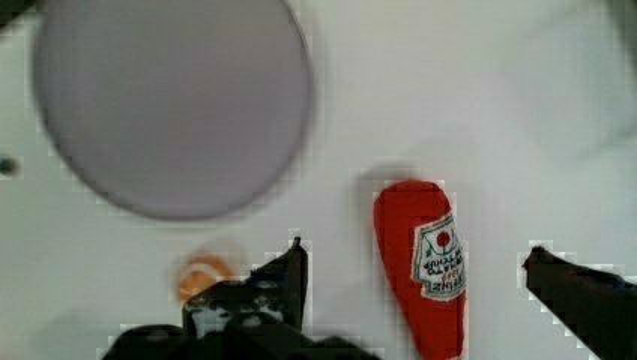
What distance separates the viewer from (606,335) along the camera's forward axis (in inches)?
4.92

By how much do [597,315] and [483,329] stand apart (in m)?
0.33

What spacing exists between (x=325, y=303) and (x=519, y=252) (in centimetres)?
18.6

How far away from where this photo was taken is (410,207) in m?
0.40

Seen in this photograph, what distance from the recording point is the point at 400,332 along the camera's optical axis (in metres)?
0.43

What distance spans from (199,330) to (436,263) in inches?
12.22

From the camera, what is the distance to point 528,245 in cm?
43.2

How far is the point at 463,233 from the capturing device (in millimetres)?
434

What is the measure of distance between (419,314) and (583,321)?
10.75 inches

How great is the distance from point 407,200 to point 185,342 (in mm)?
318

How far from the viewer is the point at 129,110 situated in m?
0.39

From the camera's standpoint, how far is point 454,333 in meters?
0.40

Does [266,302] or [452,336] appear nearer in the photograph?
[266,302]

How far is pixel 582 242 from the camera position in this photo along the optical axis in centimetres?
43.4

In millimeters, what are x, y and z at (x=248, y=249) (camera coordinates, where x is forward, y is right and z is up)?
(433, -73, -70)

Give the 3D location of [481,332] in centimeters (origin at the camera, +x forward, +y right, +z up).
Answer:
(43.1, 14.4, -14.6)

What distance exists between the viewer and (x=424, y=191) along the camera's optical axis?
39.7cm

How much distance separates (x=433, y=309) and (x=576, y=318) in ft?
0.87

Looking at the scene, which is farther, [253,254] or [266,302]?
[253,254]

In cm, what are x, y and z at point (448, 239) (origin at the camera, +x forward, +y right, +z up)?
(39.2, 10.3, -5.4)
